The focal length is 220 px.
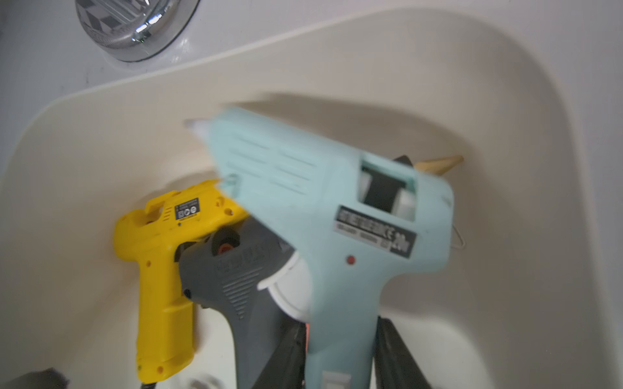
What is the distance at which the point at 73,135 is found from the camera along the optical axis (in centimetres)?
11.2

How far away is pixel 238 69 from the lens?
85mm

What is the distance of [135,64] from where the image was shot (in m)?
0.225

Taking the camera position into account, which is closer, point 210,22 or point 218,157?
point 218,157

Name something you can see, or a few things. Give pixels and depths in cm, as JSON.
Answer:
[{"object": "box", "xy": [371, 30], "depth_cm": 6.9}]

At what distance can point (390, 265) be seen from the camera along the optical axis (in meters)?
0.077

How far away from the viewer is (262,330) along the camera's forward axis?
0.107 metres

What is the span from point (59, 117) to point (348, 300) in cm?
15.4

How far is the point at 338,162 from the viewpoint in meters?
0.080

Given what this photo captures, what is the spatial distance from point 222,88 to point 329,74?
44 millimetres

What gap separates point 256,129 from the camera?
0.079 meters

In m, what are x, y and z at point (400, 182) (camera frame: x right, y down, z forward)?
(0.032, -0.005, 0.081)

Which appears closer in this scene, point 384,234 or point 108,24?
point 384,234

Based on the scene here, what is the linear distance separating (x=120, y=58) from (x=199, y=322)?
25.6 cm

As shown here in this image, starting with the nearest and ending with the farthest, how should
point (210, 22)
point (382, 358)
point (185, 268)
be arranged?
point (382, 358) < point (185, 268) < point (210, 22)

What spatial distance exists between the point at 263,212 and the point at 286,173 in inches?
0.62

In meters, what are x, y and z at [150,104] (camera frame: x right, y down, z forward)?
(-0.079, -0.042, 0.104)

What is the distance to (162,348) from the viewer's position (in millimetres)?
146
